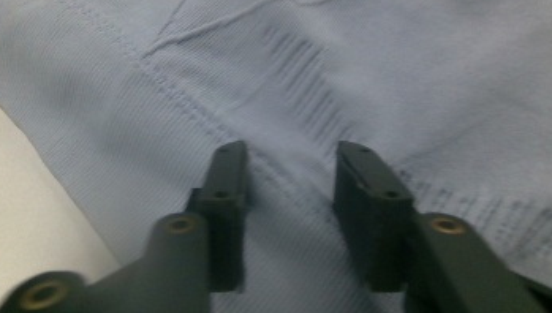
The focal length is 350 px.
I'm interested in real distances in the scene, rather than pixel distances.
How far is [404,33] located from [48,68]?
0.153 metres

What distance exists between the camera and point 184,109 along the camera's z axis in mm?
120

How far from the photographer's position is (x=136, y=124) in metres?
0.119

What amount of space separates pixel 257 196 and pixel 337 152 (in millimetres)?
28

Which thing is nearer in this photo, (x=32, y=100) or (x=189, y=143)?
(x=189, y=143)

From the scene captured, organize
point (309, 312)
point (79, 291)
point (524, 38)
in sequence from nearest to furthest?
1. point (79, 291)
2. point (309, 312)
3. point (524, 38)

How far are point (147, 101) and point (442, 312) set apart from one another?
108 millimetres

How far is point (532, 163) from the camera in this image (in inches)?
4.00

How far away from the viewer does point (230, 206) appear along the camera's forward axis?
0.071 m

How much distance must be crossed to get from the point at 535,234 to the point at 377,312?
47mm

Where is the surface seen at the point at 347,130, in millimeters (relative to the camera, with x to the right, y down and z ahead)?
(25, -9, 121)

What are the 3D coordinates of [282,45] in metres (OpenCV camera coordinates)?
(0.002, -0.045, 0.137)

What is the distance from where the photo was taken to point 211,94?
0.129m

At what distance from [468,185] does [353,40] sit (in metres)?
0.073

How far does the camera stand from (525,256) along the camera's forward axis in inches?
3.66

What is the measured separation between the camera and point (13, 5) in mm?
162

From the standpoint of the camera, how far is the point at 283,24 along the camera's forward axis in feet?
0.461

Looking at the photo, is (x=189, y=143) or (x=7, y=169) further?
(x=7, y=169)

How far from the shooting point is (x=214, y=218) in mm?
72

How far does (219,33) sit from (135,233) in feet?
0.293

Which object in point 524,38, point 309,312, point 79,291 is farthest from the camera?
point 524,38

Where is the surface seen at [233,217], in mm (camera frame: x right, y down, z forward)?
(-9, 13, 72)
